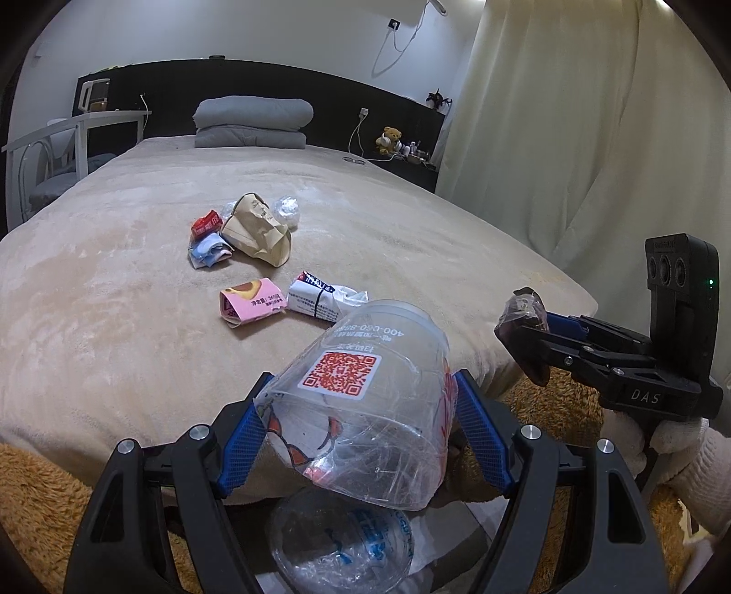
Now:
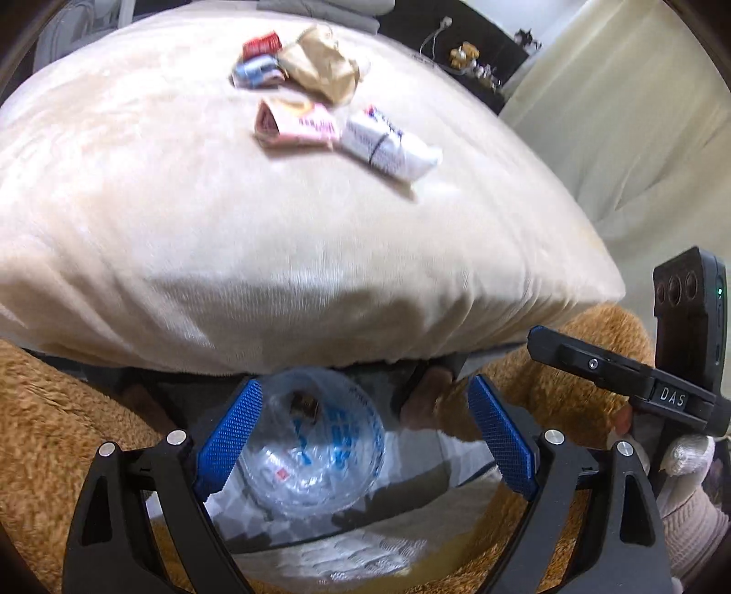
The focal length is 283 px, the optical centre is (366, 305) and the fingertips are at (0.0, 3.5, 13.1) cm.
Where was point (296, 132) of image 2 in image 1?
[253, 315]
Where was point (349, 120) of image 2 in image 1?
[290, 289]
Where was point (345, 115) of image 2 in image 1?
[287, 275]
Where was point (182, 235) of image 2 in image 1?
[196, 414]
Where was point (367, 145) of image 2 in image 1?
[309, 304]
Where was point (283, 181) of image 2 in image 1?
[254, 357]
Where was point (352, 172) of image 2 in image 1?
[303, 331]
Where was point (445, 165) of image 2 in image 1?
[381, 288]
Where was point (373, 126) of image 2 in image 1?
[309, 289]
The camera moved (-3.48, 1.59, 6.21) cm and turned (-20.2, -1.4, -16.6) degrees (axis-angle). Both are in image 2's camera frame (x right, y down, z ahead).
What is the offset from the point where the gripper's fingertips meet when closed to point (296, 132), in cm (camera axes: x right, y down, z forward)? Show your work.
In image 1: (253, 315)
Lens distortion: too large to triangulate
Depth by eye ~ 16.3 cm
Right of the camera ~ -4.8 cm
Down from the camera ~ -11.8 cm
Offset = (right, down, depth) - fingertips = (-4.8, -11.8, 16.3) - (0.0, 3.5, 13.1) = (-4.8, -15.3, 3.2) cm
Between the fingers? no
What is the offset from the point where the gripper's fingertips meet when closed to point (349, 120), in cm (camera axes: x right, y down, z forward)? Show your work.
In image 1: (290, 289)
Lens distortion: too large to triangulate
Depth by eye ~ 18.4 cm
Right of the camera ~ -1.3 cm
Down from the camera ~ -14.2 cm
Offset = (right, down, depth) - fingertips = (-1.3, -14.2, 18.4) - (0.0, 3.5, 13.1) = (-1.3, -17.7, 5.3) cm
Between the fingers? no
